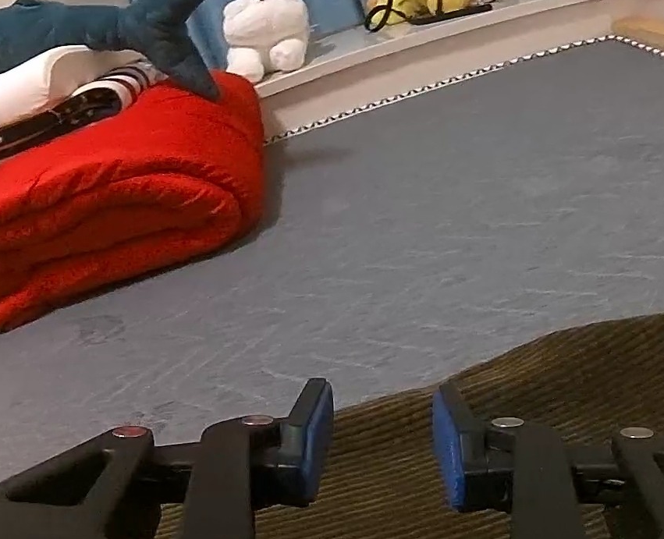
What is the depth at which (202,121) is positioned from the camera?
100.8 centimetres

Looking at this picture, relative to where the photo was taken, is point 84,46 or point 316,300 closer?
point 316,300

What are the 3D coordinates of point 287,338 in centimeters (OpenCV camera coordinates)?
(-4.9, 7.6, 63.6)

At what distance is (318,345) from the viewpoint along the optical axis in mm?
604

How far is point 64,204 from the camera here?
3.022ft

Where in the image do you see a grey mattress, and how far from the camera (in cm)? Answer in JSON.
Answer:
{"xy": [545, 205], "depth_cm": 67.5}

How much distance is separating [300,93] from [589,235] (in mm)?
1009

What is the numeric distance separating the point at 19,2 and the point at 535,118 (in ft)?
3.626

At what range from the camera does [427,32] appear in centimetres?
134.7

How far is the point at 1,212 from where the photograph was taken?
933 millimetres

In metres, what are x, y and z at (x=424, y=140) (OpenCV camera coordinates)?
(0.170, -0.240, 1.059)

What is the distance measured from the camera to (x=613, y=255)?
0.534 meters

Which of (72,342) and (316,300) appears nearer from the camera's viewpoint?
(316,300)

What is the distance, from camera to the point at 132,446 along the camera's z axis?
0.090 meters

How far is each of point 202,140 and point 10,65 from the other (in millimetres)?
518

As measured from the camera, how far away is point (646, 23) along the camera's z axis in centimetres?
115.1

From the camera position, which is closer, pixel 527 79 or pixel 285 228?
pixel 285 228

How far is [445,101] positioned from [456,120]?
17.6 cm
